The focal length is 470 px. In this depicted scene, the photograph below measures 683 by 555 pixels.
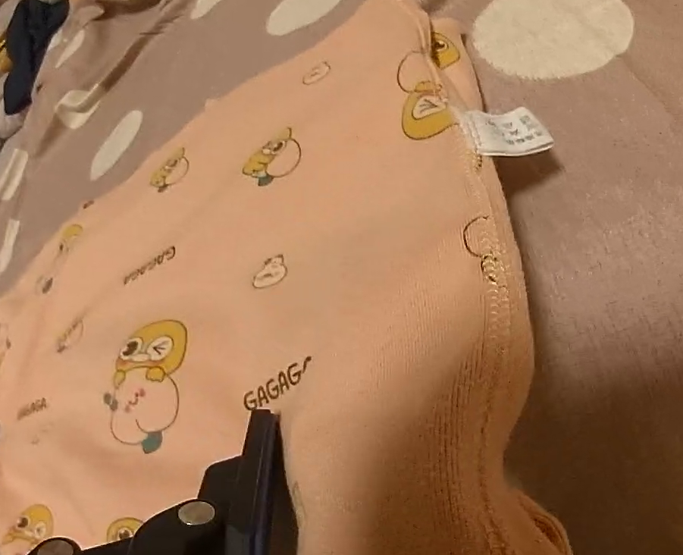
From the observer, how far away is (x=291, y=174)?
0.150 meters

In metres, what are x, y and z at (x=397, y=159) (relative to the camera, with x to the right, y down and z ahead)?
(0.016, -0.033, 0.128)

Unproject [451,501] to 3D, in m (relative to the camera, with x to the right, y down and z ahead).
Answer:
(0.018, 0.035, 0.066)

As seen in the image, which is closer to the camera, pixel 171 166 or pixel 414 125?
pixel 414 125

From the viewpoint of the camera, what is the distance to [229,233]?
156mm

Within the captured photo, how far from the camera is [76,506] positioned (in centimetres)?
14.0

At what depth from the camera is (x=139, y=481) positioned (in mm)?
129

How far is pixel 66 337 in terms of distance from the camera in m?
0.182

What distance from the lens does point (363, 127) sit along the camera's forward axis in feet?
0.458

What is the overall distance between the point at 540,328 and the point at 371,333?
41 mm

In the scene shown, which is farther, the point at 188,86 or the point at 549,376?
the point at 188,86

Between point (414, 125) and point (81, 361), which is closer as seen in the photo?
point (414, 125)

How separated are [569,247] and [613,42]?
0.282 ft

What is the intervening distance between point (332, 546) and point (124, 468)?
99 millimetres

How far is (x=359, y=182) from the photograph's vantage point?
0.134 meters

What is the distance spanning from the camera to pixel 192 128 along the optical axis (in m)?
0.206

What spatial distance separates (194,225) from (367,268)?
79 mm
